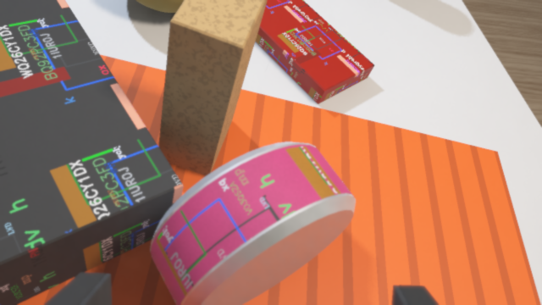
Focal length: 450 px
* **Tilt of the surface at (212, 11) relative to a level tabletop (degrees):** 0 degrees
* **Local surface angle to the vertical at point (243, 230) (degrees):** 62 degrees
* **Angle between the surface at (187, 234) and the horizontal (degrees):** 55 degrees
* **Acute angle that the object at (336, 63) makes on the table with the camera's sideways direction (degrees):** 49 degrees
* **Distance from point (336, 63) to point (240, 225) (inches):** 7.7 in
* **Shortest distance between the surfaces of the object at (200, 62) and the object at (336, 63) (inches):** 2.4 in
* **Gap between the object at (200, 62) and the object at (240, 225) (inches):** 1.4 in
